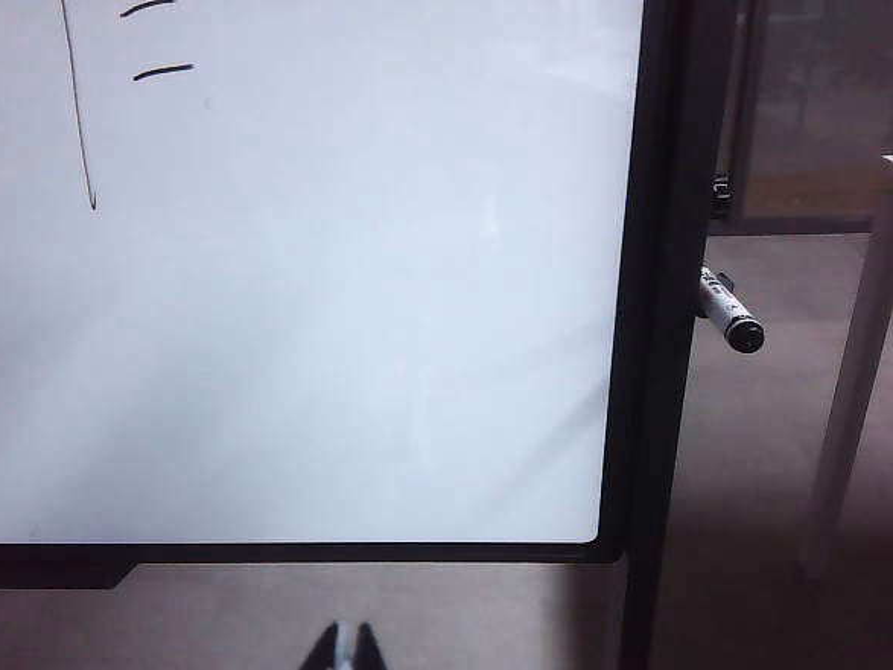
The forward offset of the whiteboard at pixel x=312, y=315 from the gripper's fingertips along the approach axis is 28 centimeters.
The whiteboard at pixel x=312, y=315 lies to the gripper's left.
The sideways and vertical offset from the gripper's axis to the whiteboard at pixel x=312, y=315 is 5 centimeters to the left and 10 centimeters down.
